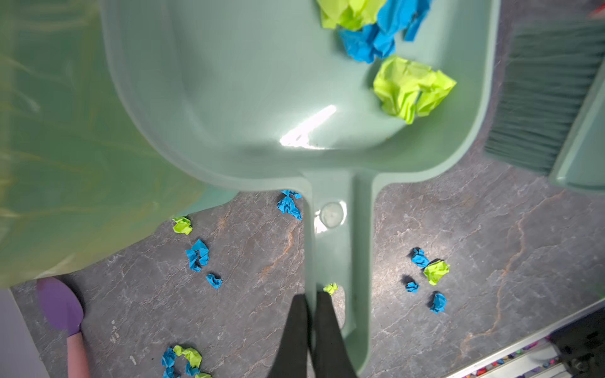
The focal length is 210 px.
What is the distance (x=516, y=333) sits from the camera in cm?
29.9

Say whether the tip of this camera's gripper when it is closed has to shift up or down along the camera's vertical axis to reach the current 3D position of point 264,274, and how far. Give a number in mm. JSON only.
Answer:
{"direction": "down", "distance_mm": 80}

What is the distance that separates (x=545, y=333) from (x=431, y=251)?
184 millimetres

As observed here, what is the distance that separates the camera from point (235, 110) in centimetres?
9.6

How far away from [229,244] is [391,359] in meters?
0.295

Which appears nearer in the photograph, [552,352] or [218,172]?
[218,172]

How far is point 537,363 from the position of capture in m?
0.299

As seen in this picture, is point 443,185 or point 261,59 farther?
point 443,185

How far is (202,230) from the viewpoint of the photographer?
34.7 cm

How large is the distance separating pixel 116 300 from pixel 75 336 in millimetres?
87

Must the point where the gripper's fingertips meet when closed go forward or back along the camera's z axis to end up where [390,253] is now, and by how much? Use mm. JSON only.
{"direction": "forward", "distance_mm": 221}

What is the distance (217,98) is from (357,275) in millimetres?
95

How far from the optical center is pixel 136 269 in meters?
0.360

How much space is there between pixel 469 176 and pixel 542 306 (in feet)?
0.641

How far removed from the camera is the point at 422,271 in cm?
31.1

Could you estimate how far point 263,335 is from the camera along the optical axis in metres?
0.337

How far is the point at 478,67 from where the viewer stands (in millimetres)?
94

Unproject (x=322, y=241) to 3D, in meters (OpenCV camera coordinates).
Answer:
(0.007, 0.022, 0.090)

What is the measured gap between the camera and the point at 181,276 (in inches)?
13.84

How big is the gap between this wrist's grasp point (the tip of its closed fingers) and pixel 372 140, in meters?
0.084

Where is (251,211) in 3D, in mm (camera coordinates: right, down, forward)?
(-87, 37, 338)

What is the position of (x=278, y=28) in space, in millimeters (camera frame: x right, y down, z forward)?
(-12, -64, 92)

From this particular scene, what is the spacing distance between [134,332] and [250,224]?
27.2 centimetres

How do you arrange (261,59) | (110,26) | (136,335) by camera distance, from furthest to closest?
(136,335) → (261,59) → (110,26)

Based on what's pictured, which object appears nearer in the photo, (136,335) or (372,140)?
(372,140)

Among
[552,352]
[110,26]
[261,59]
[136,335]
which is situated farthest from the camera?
[136,335]

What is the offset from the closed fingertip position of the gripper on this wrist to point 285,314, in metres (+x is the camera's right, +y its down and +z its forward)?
(-0.031, 0.136, 0.238)
